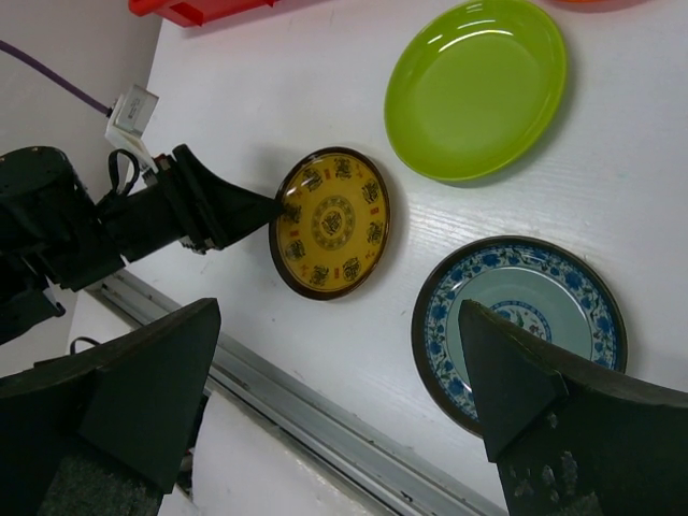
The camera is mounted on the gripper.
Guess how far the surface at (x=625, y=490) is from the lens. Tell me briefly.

Estimated at 62 mm.

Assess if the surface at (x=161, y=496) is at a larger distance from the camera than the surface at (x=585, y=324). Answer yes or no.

no

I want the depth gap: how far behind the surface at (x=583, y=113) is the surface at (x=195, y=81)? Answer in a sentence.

It's 293 mm farther away.

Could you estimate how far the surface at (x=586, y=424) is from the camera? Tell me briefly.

Roughly 67 mm.

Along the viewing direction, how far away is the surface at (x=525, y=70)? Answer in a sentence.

I'd estimate 322 mm.

